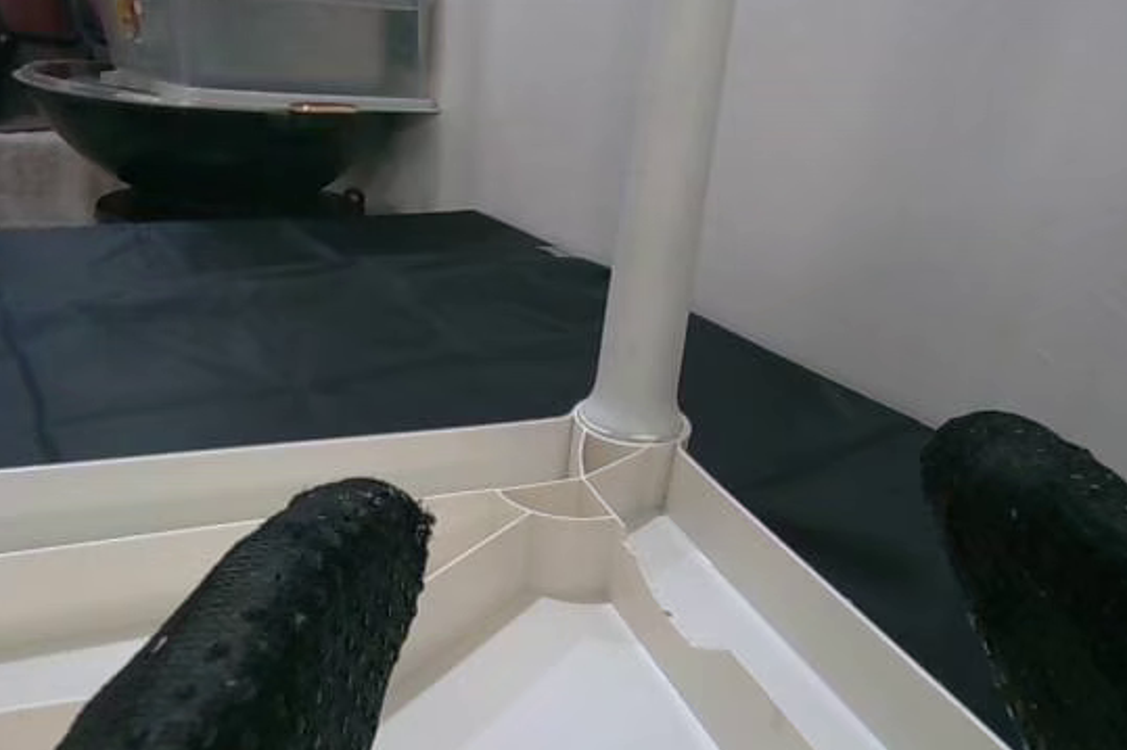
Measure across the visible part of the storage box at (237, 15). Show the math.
Actual size: about 32.9 cm
Opposite edges: (101, 8), (426, 26)
Apparent size = sqrt((426 - 101)^2 + (26 - 8)^2) = 325 px
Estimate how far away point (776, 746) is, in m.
0.251
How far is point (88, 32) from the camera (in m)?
1.014
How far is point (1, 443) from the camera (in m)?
0.376
